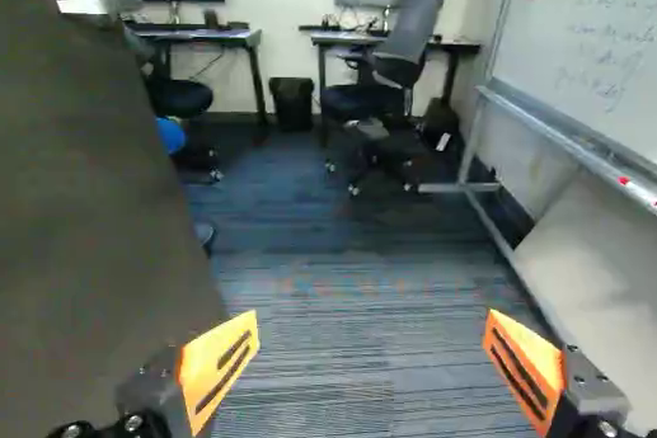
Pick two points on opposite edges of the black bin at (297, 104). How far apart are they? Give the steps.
Real size: about 31.3 cm
Opposite edges: (275, 104), (311, 104)
Size in the image = 311 - 275 = 36 px
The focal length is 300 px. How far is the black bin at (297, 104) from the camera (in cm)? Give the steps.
Distance from the camera = focal length * real size / size in the image = 300 * 31.3 / 36 = 260.8 cm
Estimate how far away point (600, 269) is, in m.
1.068
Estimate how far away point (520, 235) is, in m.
1.656
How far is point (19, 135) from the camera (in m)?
0.334
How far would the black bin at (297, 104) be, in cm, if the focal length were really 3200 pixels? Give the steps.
Distance from the camera = focal length * real size / size in the image = 3200 * 31.3 / 36 = 2782.2 cm
